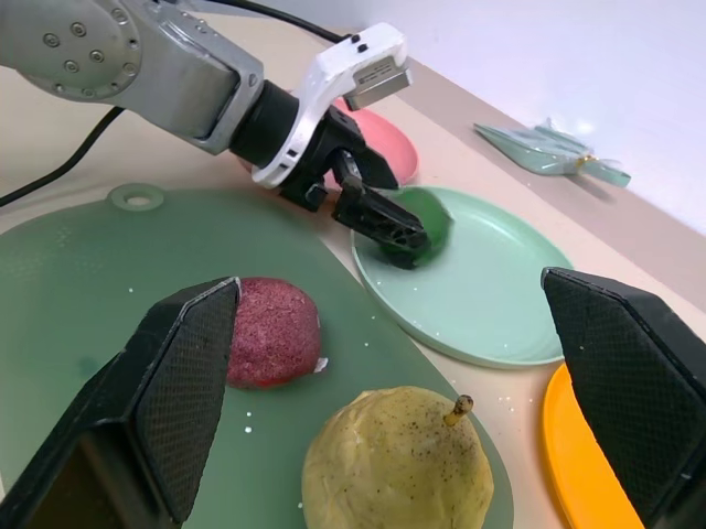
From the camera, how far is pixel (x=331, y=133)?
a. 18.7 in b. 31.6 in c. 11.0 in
c. 11.0 in
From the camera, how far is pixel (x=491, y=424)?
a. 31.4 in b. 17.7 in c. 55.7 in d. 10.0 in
d. 10.0 in
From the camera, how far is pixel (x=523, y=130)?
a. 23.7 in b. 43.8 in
a. 23.7 in
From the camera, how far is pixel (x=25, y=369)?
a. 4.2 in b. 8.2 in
b. 8.2 in
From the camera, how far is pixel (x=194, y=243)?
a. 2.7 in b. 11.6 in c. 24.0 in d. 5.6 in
b. 11.6 in
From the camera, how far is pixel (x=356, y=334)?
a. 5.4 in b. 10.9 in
b. 10.9 in
